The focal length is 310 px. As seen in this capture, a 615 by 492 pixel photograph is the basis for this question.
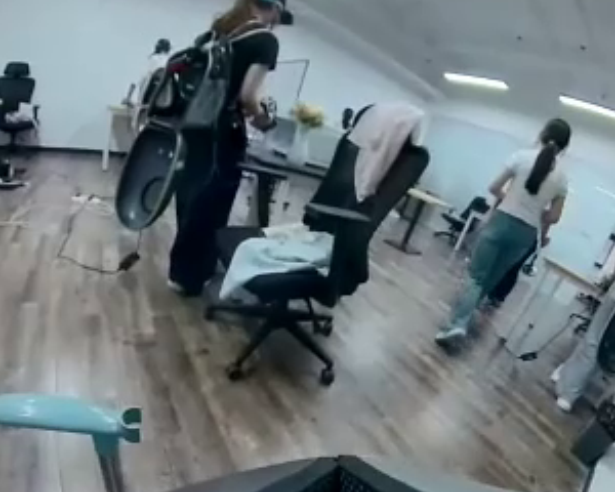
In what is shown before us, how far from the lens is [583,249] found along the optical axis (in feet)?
12.93

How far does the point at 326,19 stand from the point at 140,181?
4.51 metres

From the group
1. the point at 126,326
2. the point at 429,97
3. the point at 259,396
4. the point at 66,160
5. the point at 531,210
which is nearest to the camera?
the point at 259,396

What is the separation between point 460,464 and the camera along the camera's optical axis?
94.6cm

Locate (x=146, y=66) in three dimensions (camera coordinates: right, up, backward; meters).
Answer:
(-1.909, 2.175, -3.366)

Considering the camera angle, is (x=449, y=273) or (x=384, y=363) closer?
(x=384, y=363)

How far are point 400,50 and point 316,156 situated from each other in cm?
479.9

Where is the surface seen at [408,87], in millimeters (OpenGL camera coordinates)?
(1904, 3164, -5696)

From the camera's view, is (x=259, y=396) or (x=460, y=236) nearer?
(x=259, y=396)

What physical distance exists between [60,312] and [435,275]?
321.9cm

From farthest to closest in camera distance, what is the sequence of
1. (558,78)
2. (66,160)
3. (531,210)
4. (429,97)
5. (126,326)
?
(429,97), (558,78), (66,160), (531,210), (126,326)

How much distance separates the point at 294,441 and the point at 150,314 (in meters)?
0.88

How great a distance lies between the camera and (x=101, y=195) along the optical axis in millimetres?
2626

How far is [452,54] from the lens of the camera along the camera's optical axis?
206.58 inches

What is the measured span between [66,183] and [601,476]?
179.56 inches

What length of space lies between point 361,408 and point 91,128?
15.682 feet

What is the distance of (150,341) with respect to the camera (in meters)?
1.19

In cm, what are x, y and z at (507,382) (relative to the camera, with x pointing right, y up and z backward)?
(126.7, -83.3, -159.6)

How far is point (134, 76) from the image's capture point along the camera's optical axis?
12.588ft

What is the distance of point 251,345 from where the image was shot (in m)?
1.19

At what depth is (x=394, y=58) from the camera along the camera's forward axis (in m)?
5.09

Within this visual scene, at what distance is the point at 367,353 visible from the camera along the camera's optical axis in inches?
60.15

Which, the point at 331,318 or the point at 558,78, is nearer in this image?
the point at 331,318
